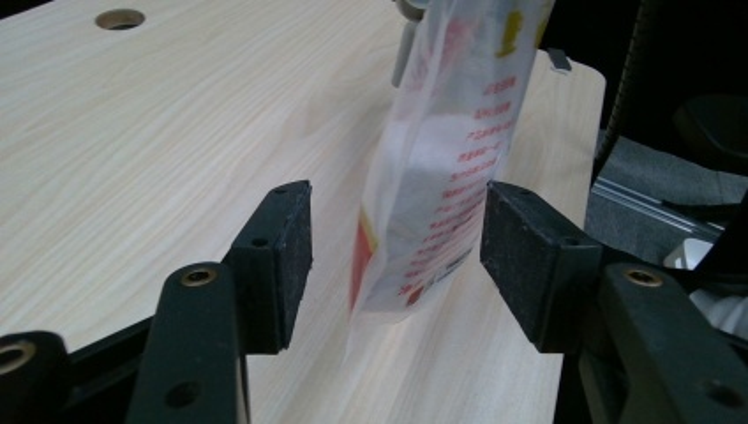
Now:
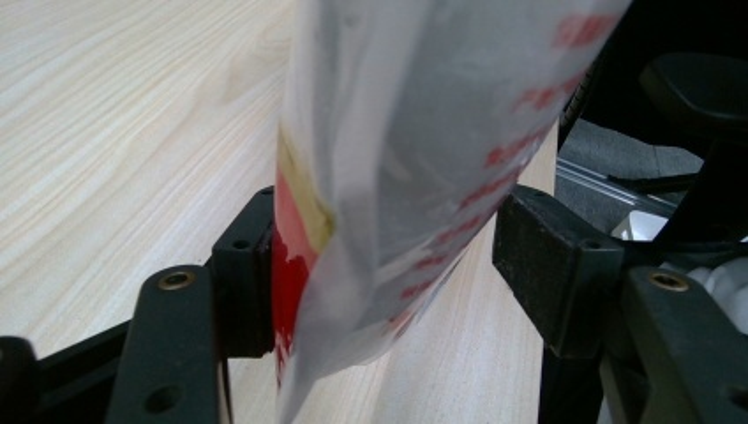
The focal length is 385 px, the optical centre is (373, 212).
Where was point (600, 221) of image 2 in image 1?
[652, 248]
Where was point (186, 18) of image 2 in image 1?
[274, 62]
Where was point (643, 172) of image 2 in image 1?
[702, 198]
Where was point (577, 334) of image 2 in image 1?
on the gripper
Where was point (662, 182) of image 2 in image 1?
[723, 210]
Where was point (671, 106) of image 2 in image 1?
[700, 146]
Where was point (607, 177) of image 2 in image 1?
[662, 202]
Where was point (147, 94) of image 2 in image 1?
[247, 127]
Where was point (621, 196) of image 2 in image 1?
[677, 223]
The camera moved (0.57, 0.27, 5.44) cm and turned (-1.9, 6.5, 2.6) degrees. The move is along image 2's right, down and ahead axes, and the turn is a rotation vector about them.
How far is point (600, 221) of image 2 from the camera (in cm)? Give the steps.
Match in image 1: (652, 248)
Lens distortion: small
Corrected for the turn = (652, 248) rotated by (1.9, -6.5, -2.6) degrees = (591, 222)
Parallax in x = 591 − 600 = -9 px, too small to triangulate
Depth ≈ 114.7 cm
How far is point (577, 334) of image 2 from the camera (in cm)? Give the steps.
Match in image 1: it moves with the camera, so can't triangulate
Depth ≈ 8.1 cm
